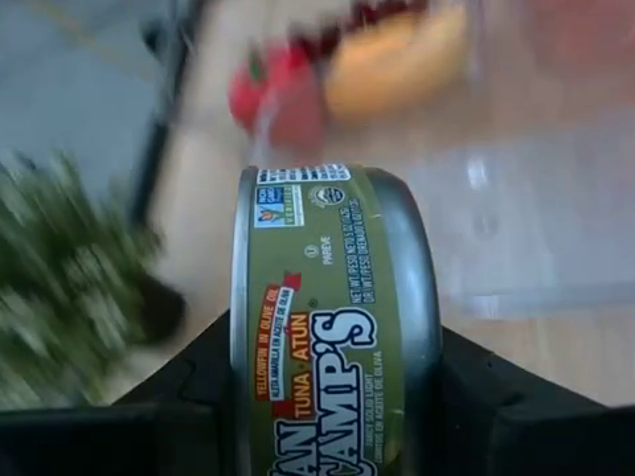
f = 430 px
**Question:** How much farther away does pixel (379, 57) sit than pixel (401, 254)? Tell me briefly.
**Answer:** Roughly 0.237 m.

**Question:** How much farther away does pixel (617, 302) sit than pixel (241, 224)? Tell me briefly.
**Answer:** Roughly 0.163 m.

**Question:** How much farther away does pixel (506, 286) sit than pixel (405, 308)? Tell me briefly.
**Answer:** Roughly 0.199 m.

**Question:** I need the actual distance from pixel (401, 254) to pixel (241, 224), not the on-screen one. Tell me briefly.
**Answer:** About 0.031 m apart.

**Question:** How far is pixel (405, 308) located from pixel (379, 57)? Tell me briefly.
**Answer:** approx 0.283 m

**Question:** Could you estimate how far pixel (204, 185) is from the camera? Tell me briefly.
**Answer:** Looks like 0.441 m.

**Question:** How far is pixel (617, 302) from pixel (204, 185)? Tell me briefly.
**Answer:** The distance is about 0.355 m.

